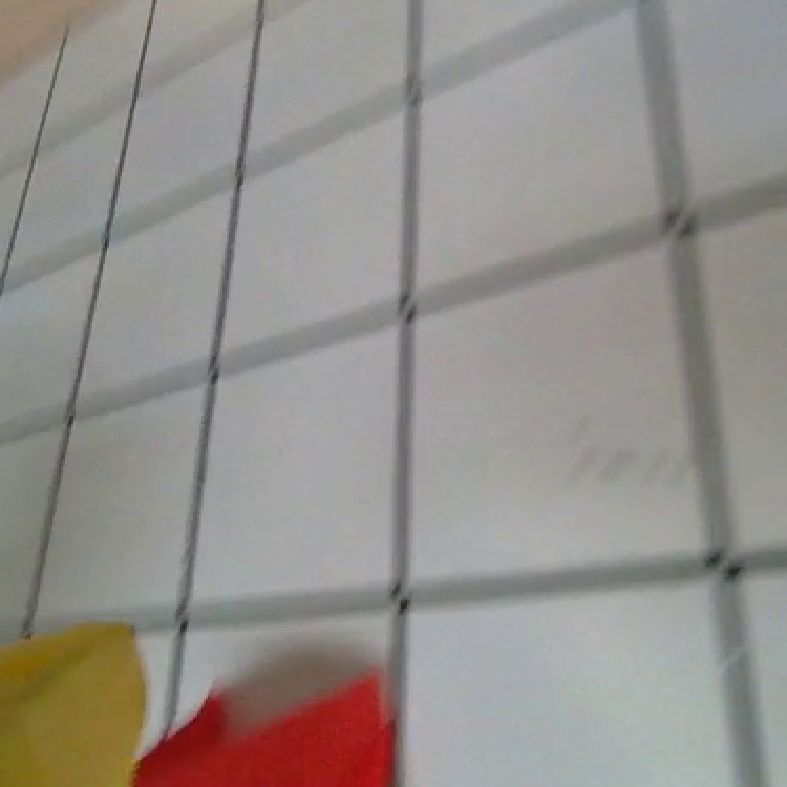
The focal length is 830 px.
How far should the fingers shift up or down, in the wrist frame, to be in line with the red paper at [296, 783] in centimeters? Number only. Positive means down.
13.4
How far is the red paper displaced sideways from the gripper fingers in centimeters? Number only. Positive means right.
-4.5
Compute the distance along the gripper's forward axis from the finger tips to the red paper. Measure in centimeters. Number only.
8.2
